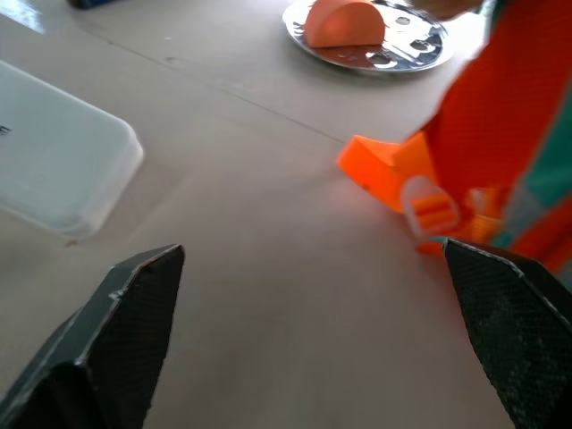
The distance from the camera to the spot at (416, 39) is 0.419 m.
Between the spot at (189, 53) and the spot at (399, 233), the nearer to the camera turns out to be the spot at (399, 233).
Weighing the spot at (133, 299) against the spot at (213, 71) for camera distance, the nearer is the spot at (133, 299).
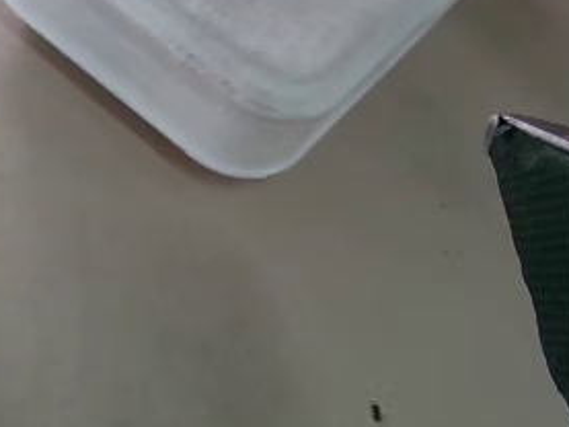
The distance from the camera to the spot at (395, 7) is 0.193 m.
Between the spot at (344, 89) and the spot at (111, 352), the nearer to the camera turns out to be the spot at (111, 352).
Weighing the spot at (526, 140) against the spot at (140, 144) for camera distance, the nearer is the spot at (526, 140).
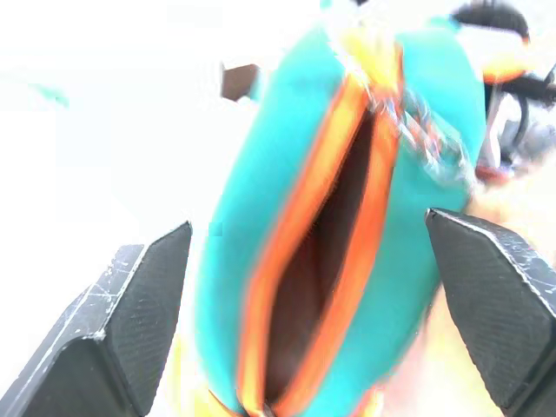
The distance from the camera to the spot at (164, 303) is 0.082 m.
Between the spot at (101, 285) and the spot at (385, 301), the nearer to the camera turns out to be the spot at (101, 285).
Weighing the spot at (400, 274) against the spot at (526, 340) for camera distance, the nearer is the spot at (526, 340).
